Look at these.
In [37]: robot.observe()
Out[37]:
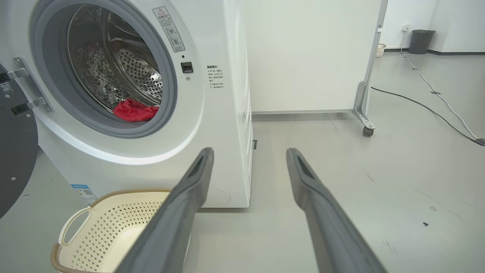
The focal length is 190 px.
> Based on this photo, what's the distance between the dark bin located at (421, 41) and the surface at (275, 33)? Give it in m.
2.647m
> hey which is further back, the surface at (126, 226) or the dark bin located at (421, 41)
The dark bin located at (421, 41)
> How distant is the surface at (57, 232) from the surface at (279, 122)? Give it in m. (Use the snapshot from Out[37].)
1.042m
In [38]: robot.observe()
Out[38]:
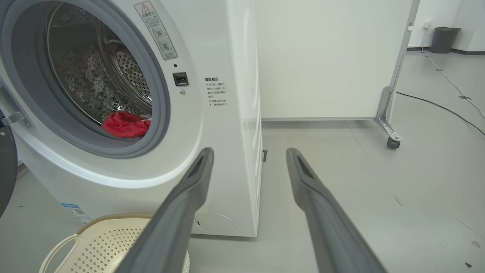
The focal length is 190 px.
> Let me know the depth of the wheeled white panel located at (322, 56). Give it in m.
0.777m
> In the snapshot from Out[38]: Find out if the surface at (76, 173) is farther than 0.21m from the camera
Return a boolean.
True
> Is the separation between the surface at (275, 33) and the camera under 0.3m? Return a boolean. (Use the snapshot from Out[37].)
False
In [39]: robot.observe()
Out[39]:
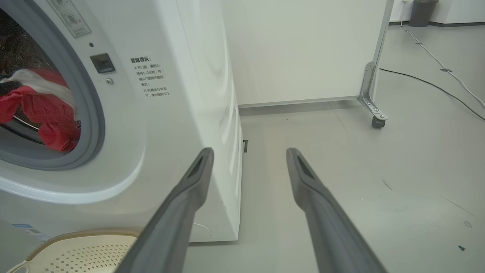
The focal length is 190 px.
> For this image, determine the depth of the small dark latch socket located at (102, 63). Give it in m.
0.210m
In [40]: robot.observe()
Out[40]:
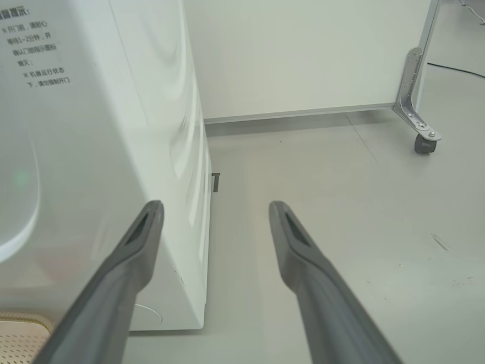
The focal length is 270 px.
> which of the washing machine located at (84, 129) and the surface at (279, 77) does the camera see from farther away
The surface at (279, 77)
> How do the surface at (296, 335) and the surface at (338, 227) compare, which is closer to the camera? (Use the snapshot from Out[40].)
The surface at (296, 335)
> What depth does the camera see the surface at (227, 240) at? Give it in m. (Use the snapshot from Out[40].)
0.578m
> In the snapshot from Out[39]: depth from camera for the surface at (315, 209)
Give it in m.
0.072m
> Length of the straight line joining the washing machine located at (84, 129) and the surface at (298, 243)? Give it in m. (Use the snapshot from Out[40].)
0.168m
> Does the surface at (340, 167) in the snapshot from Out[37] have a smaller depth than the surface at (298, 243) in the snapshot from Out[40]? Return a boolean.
False
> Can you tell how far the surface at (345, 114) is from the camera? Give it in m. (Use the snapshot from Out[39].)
0.868m
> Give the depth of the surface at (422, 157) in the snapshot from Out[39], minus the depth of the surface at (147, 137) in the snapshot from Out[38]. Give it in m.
0.252m
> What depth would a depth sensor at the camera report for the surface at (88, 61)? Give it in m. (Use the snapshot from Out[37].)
0.603m
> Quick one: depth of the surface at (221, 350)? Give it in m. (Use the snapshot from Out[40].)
0.409m
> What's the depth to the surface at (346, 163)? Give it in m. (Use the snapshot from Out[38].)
0.751m
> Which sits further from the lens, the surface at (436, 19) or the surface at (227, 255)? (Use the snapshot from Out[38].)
The surface at (436, 19)
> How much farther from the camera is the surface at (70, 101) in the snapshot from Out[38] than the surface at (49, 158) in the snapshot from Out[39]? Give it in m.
0.114m
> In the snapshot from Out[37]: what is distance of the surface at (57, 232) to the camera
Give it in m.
0.583m
